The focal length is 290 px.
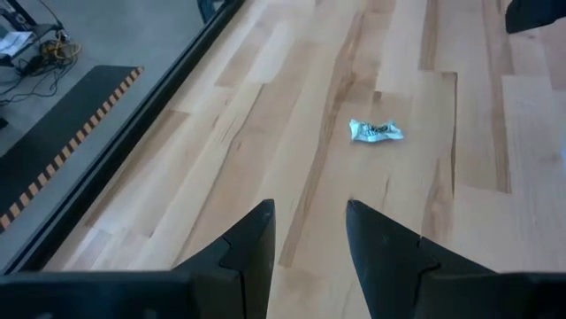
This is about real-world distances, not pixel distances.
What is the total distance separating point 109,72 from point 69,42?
0.94m

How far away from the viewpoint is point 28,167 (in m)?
1.64

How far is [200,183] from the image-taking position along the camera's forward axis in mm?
310

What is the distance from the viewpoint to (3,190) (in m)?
1.57

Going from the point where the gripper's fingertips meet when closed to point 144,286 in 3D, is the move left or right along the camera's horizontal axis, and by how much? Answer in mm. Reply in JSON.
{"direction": "left", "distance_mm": 28}

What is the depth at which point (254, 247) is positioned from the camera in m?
0.07

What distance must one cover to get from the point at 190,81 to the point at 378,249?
0.41m

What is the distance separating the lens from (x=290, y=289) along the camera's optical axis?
0.23 m

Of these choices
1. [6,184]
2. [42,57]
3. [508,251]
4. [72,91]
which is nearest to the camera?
[508,251]

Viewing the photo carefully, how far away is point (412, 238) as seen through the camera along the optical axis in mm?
73

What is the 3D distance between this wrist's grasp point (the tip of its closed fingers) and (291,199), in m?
0.17

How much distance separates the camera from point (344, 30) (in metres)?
0.42

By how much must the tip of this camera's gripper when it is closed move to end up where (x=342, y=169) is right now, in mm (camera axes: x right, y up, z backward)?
(47, 12, -176)

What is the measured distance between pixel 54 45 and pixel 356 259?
329.8cm

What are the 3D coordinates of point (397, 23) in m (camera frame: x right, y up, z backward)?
(0.162, 0.200, -0.411)

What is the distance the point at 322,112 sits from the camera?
336 millimetres

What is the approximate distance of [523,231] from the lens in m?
0.22

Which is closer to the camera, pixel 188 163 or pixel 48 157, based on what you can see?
pixel 188 163

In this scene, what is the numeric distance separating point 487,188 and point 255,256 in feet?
0.83

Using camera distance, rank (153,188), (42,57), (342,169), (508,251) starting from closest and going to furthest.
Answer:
(508,251)
(342,169)
(153,188)
(42,57)

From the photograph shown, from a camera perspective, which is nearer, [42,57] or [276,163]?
[276,163]

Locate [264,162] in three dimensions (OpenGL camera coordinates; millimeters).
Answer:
(-22, 0, -309)

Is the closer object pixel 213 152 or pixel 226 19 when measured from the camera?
pixel 213 152

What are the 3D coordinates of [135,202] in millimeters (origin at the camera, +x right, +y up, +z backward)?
(-164, -44, -312)

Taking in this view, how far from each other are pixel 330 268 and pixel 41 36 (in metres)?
3.33

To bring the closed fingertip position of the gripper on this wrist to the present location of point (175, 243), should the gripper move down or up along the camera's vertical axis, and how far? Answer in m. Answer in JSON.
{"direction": "down", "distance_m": 0.058}

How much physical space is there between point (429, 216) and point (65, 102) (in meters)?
2.48
